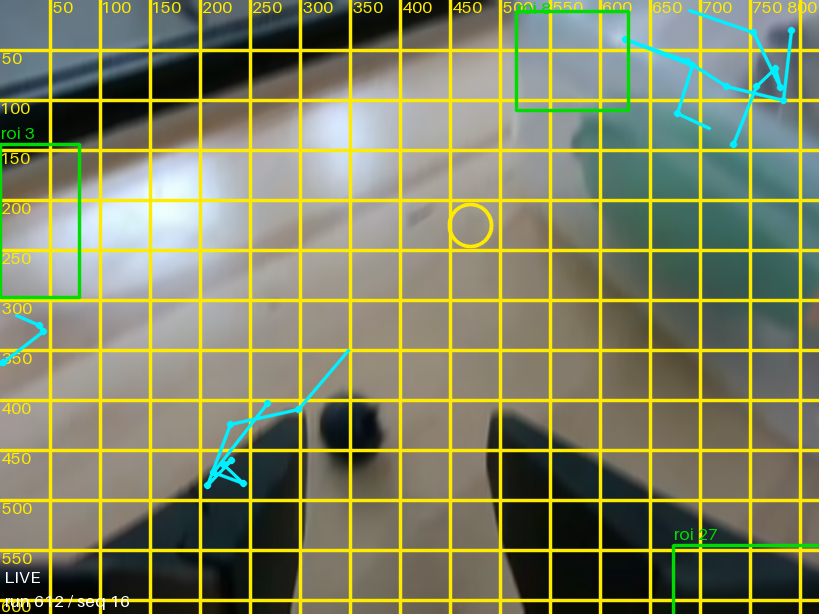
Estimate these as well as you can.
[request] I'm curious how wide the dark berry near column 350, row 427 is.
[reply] 1.6 cm
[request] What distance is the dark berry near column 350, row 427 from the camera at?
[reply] 13.9 cm, roughly.
